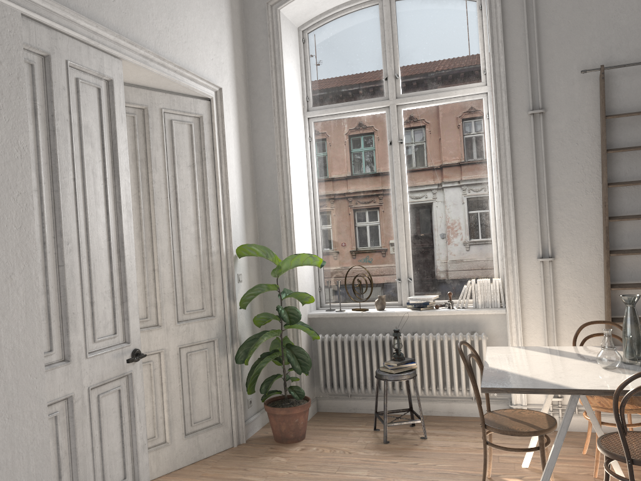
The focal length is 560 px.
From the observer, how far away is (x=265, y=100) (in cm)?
511

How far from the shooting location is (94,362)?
306cm

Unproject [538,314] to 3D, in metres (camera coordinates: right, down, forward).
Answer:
(1.73, 0.55, 4.41)

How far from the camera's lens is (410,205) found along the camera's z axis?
522 cm

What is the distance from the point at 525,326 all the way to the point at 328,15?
134 inches

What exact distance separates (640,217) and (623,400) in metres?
1.94

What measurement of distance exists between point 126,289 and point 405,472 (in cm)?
221

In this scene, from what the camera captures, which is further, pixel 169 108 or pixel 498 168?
pixel 498 168

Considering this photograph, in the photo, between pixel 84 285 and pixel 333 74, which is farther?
pixel 333 74

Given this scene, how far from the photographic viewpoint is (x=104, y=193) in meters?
3.26

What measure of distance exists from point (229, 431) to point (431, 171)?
2887 millimetres

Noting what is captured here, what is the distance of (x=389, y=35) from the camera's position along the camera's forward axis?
520 centimetres

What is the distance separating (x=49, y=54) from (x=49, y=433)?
1.94 metres

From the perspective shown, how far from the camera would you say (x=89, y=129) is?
317cm

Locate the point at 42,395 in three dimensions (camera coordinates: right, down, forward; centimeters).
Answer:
(-135, 73, 269)

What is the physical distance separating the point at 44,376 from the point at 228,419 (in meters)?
2.01

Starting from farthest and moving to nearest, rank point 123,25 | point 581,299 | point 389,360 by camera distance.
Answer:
1. point 389,360
2. point 581,299
3. point 123,25

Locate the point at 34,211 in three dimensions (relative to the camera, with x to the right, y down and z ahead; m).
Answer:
(-1.40, -0.17, 2.71)

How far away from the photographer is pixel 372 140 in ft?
17.4

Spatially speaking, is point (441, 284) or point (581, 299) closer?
point (581, 299)

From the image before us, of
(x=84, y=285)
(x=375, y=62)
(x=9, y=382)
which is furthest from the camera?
(x=375, y=62)

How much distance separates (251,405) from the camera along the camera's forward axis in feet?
15.8

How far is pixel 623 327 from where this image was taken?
3337 millimetres
